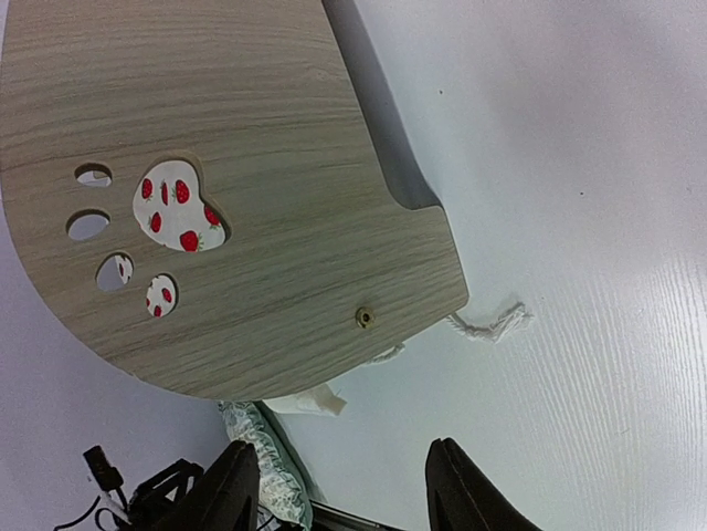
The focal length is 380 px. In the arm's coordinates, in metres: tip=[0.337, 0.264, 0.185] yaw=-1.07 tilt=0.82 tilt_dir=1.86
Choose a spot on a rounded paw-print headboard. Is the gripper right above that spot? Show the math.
Rounded paw-print headboard: pixel (192, 127)
Spot straight below the gripper: (556, 282)
Gap right in the image ≈ -0.127 m
Gap up in the image ≈ 0.093 m
Image right, in the arm's axes = (cos(yaw), sin(yaw)) = (cos(-1.07), sin(-1.07)) = (0.480, -0.877)
Image up, in the arm's axes = (-sin(yaw), cos(yaw)) = (0.877, 0.480)
Move = gap right · image right + gap up · image up = -0.127 · (0.480, -0.877) + 0.093 · (0.877, 0.480) = (0.021, 0.156) m
New position = tip + move = (0.337, 0.264) + (0.021, 0.156) = (0.358, 0.420) m
Distance to move = √(0.021² + 0.156²) = 0.157 m
Lined up (within 0.02 m)? 0.157 ≥ 0.02, so no
